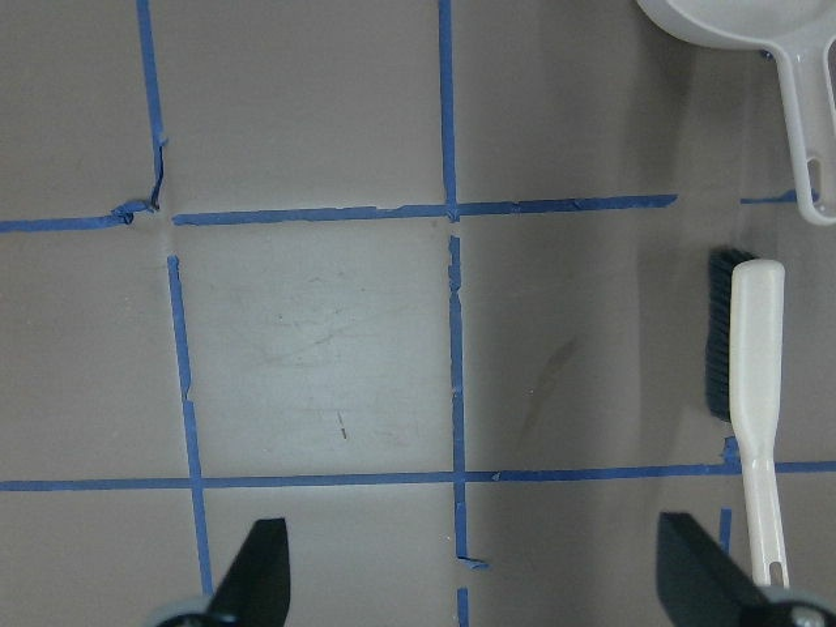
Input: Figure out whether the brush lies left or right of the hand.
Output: Right
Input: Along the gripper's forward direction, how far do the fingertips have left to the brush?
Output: 302 mm
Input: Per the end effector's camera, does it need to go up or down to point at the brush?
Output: Up
